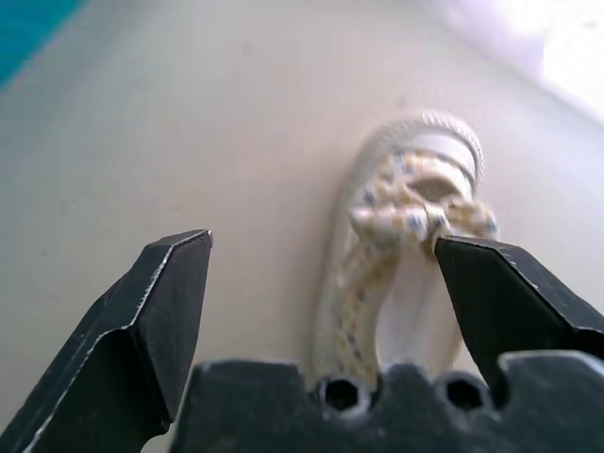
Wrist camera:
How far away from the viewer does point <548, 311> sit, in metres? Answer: 0.063 metres from the camera.
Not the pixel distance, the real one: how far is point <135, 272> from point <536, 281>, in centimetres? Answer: My estimate is 7.5 centimetres.
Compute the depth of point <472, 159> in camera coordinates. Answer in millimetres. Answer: I'd estimate 204 millimetres.
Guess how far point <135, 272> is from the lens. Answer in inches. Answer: Its depth is about 2.8 inches.
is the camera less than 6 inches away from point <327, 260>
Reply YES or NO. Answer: NO.
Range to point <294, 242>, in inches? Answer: I'd say 8.2 inches.
